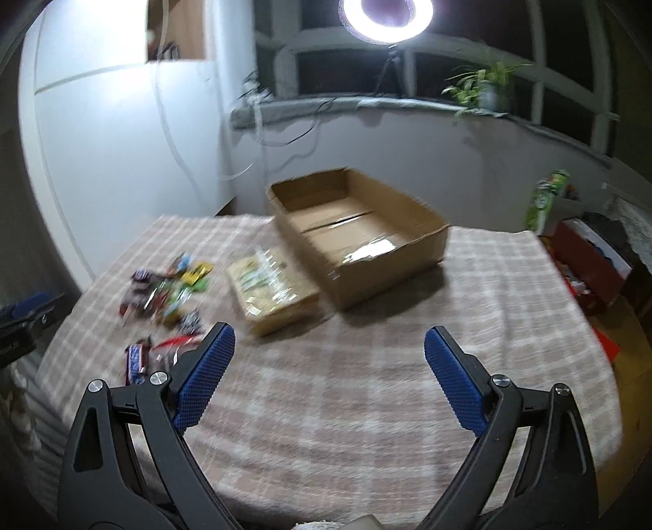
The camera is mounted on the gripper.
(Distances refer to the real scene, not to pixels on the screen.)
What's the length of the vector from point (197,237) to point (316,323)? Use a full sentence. The Euclidean distance from point (197,237) to point (316,323) measures 11.6 inches.
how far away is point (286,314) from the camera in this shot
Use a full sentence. Point (286,314) is at a depth of 9.5 inches.
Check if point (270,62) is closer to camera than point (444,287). no
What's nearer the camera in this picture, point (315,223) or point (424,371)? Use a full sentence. The nearer to the camera, of point (315,223) and point (424,371), is point (424,371).
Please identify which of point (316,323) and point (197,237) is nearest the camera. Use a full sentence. Measured from the camera, the closer of point (316,323) and point (197,237) is point (316,323).
